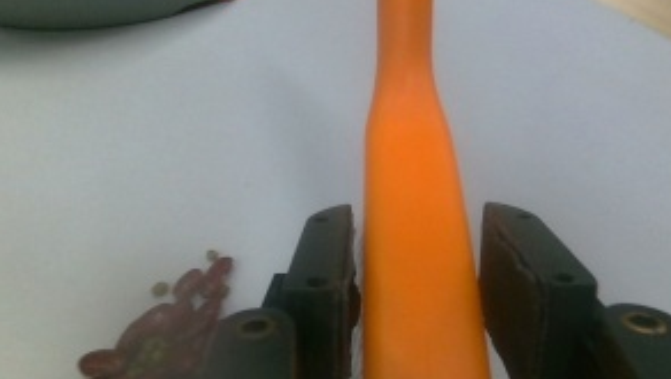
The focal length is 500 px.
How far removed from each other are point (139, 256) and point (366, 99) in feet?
0.383

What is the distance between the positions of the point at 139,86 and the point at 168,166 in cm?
5.7

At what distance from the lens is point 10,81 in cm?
24.7

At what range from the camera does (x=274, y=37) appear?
0.867 feet

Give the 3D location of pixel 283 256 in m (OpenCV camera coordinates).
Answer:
(-0.018, 0.024, 0.178)

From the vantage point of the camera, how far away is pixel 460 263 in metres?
0.083

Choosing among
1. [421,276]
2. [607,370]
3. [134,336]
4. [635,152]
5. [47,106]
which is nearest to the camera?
[607,370]

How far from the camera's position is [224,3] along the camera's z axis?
0.287m

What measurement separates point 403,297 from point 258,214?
11.7 centimetres

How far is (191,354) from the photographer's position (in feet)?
0.506

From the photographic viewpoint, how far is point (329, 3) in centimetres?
28.4

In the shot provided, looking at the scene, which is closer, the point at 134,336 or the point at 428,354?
the point at 428,354

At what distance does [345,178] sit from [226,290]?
64mm

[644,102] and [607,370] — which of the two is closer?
[607,370]

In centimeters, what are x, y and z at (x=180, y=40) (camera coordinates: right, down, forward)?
(-7.8, -7.6, 26.6)

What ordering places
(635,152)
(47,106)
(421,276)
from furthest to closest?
(47,106), (635,152), (421,276)

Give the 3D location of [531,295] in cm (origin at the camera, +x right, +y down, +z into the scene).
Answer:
(2.9, 1.6, 7.2)

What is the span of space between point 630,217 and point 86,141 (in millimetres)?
223

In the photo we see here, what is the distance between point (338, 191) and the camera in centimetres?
19.6

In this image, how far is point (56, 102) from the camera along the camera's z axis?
0.776ft

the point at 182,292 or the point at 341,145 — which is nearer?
the point at 182,292

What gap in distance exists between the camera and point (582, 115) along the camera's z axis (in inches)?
8.59

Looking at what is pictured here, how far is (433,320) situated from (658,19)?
0.312 meters
